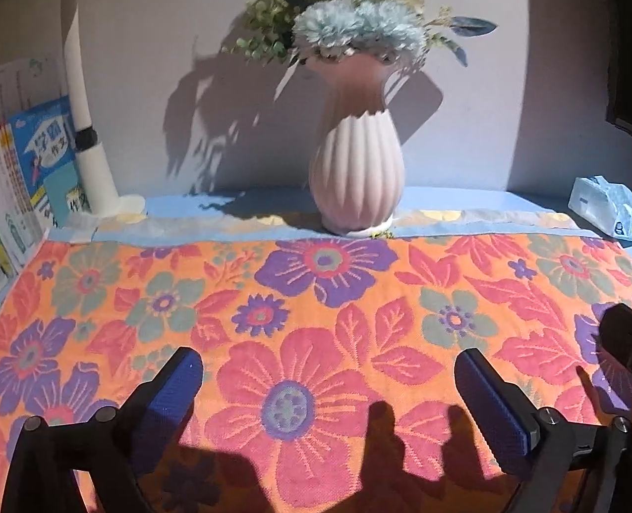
(1) Which object lies further away from the lens, the ribbed pink vase at pixel [357, 179] or point [311, 510]? Answer in JSON.
Solution: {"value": "ribbed pink vase at pixel [357, 179]"}
(2) Out of point [174, 474] and point [107, 139], which is closer in? Answer in JSON.
Solution: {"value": "point [174, 474]"}
(3) Could you figure out which of point [159, 476] and point [349, 317] is farther away? Answer in JSON.
Solution: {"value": "point [349, 317]"}
(4) Please determine how far apart point [344, 413] and the ribbed pink vase at pixel [357, 179] are. (Unit: mm) Answer in JSON.
Solution: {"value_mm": 182}
(5) What's the camera's distance to point [564, 343] (mm)? Answer in JSON.
Solution: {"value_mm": 160}
(6) I'd like the distance from the camera to point [344, 413]. (Unit: mm) Answer in JSON.
Solution: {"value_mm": 146}
(7) What is the direct line distance between point [311, 510] and point [174, 474] (mm)? Answer in JSON.
Solution: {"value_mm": 72}
(8) What is the direct line distance between point [107, 139] and point [564, 343] (mm)? Answer in JSON.
Solution: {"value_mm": 606}
